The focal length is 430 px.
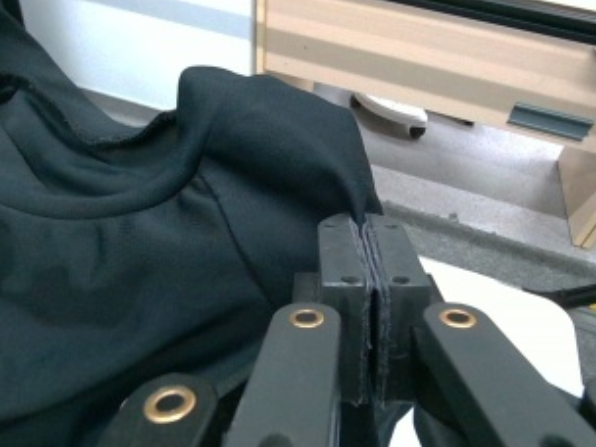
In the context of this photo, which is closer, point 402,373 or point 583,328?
point 402,373

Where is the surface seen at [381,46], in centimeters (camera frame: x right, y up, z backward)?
(24.5, 52.0, -123.1)

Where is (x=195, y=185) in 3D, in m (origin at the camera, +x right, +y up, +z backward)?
(-0.039, 0.015, -0.165)

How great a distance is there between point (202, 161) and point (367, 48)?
3.995ft

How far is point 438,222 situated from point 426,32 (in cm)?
58.7

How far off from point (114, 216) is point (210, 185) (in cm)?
3.9

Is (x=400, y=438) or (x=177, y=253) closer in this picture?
(x=177, y=253)

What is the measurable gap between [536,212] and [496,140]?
0.492 m

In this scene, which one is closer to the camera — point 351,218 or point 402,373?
point 402,373

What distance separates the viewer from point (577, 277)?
124.7 centimetres

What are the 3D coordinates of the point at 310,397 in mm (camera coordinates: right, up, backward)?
(2, -22, -53)

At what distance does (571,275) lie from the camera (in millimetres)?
1254

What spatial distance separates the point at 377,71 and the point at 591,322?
3.067 ft

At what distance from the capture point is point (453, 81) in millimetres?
1208

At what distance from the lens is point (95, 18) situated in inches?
57.51

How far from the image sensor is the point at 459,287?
0.386m

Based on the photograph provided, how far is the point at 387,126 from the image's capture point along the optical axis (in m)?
1.836

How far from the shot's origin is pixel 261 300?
0.146 meters

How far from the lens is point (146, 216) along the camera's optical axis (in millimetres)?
165

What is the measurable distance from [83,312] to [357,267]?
126mm

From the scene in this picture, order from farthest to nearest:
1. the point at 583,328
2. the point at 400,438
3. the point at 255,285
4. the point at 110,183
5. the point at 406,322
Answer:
the point at 583,328 > the point at 400,438 > the point at 110,183 > the point at 255,285 > the point at 406,322

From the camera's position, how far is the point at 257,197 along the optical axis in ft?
0.495

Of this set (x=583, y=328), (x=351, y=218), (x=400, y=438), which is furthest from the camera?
(x=583, y=328)
